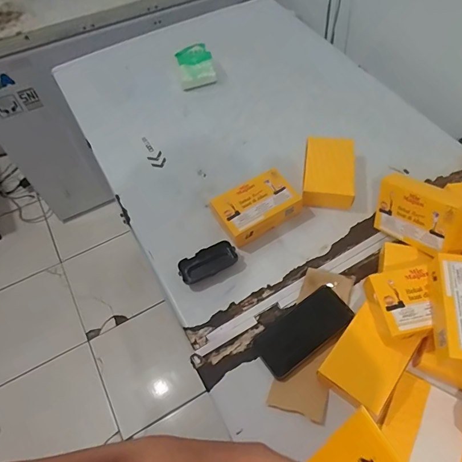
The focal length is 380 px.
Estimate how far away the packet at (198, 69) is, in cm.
105.5
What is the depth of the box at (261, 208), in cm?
78.4
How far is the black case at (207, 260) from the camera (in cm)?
74.1
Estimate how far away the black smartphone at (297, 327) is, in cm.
66.2
